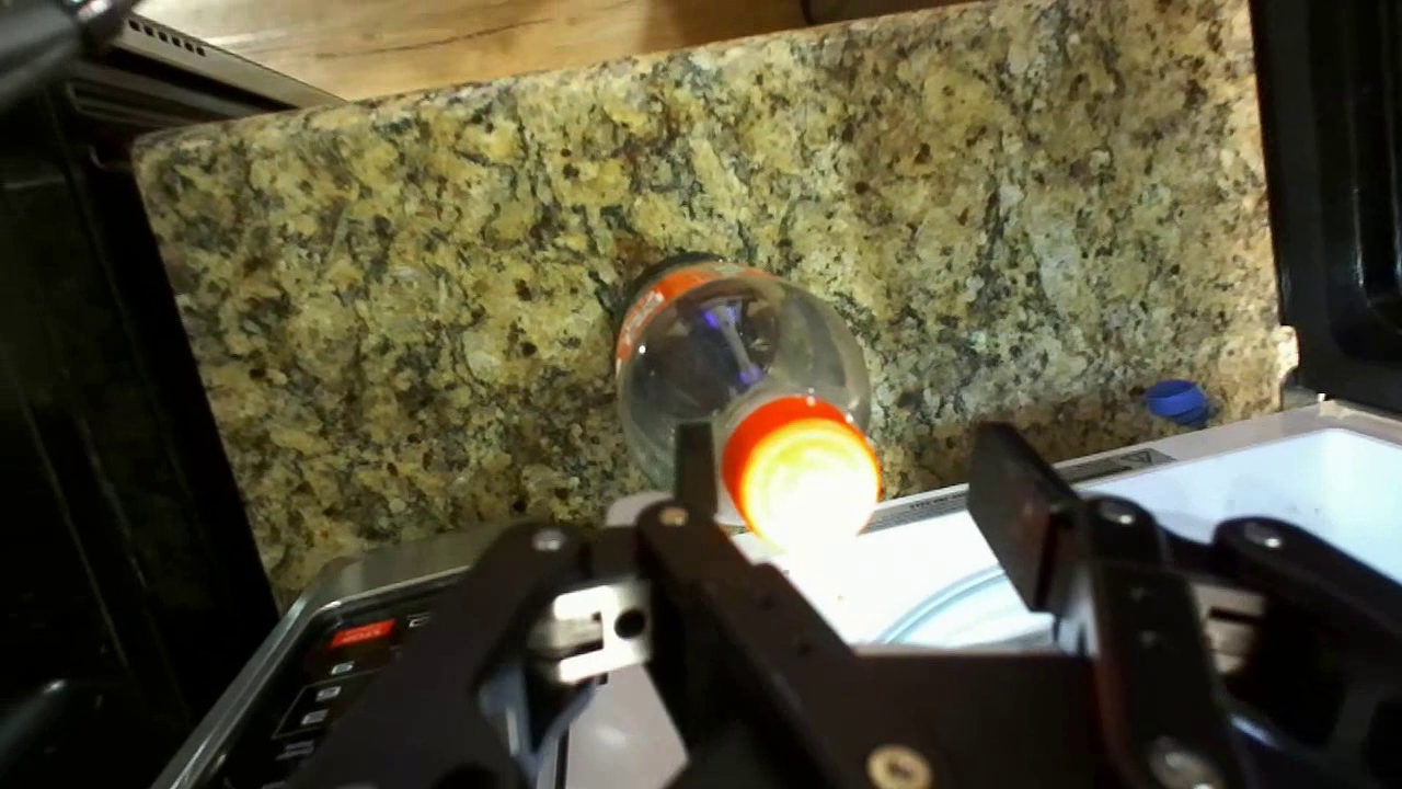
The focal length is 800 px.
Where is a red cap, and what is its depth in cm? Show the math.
Location: (801, 472)
Edges: (767, 404), (834, 538)
Size in pixels = √((834 − 767)² + (538 − 404)²) = 150 px
Actual size ≈ 3.0 cm
Depth = focal length × actual size / size in pixels = 800 × 3.0 / 150 = 16.0 cm
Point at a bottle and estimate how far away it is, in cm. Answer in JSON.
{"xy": [737, 352], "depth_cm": 20.7}
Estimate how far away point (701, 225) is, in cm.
36.2
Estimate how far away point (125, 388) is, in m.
0.323
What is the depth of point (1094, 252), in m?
0.388
